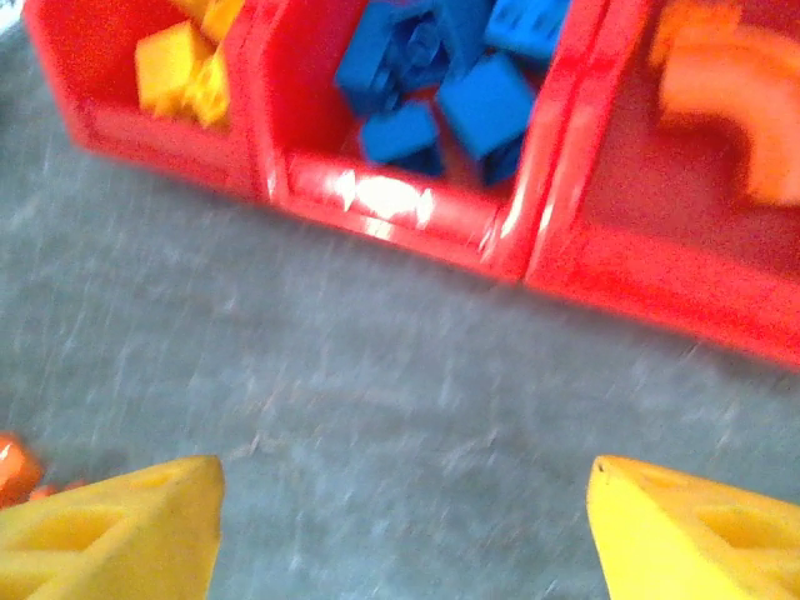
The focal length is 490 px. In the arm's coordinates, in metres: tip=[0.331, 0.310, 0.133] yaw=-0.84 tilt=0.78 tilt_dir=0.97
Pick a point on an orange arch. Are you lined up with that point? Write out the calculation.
Orange arch: at (738, 101)
Where the gripper would land, going straight down: (472, 462)
Error right in the image ≈ 0.113 m
Error up in the image ≈ 0.134 m
Image right, in the arm's axes = (cos(yaw), sin(yaw)) = (cos(-0.84), sin(-0.84)) = (0.667, -0.745)
Image up, in the arm's axes = (-sin(yaw), cos(yaw)) = (0.745, 0.667)
Move = error right × image right + error up × image up = 0.113 × (0.667, -0.745) + 0.134 × (0.745, 0.667) = (0.175, 0.005) m
New position = tip + move = (0.331, 0.310) + (0.175, 0.005) = (0.506, 0.315) m
Length of the move = √(0.175² + 0.005²) = 0.175 m
Lined up (within 0.02 m)? 0.175 ≥ 0.02, so no
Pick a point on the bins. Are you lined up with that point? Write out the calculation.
Bins: at (389, 206)
Where the gripper would land, going straight down: (472, 462)
Error right in the image ≈ -0.024 m
Error up in the image ≈ 0.098 m
Image right, in the arm's axes = (cos(yaw), sin(yaw)) = (cos(-0.84), sin(-0.84)) = (0.667, -0.745)
Image up, in the arm's axes = (-sin(yaw), cos(yaw)) = (0.745, 0.667)
Move = error right × image right + error up × image up = -0.024 × (0.667, -0.745) + 0.098 × (0.745, 0.667) = (0.057, 0.083) m
New position = tip + move = (0.331, 0.310) + (0.057, 0.083) = (0.388, 0.393) m
Length of the move = √(0.057² + 0.083²) = 0.101 m
Lined up (within 0.02 m)? 0.101 ≥ 0.02, so no
